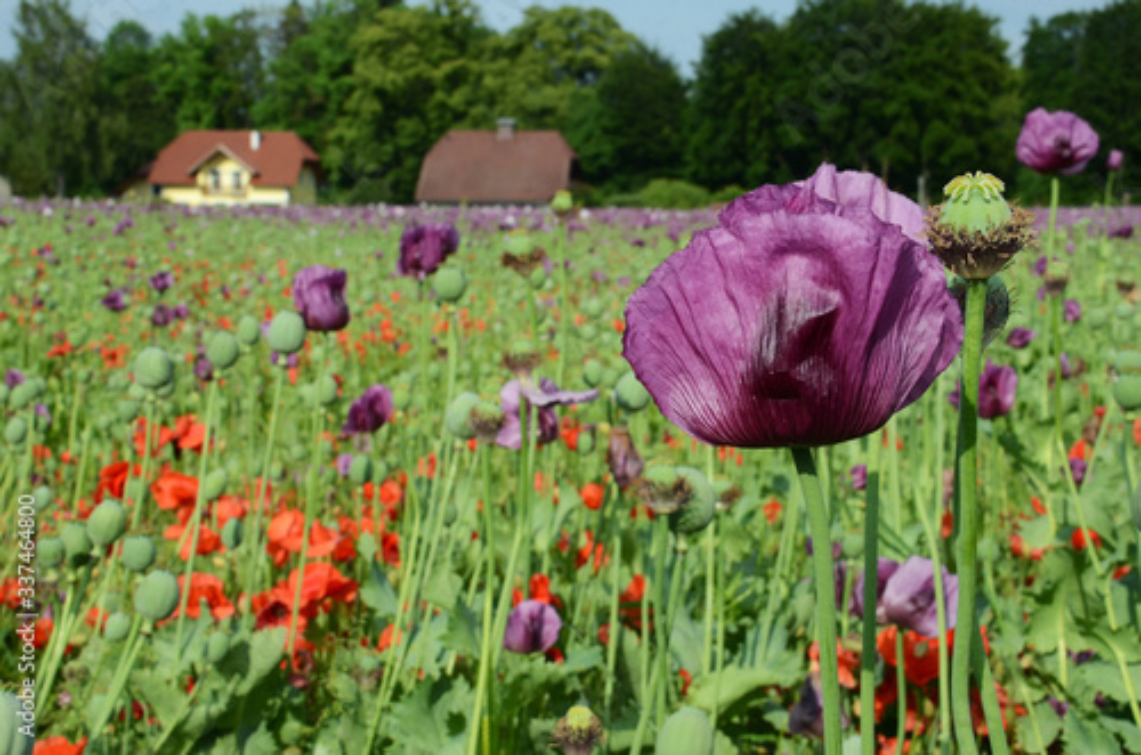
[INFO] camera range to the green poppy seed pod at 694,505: 887 millimeters.
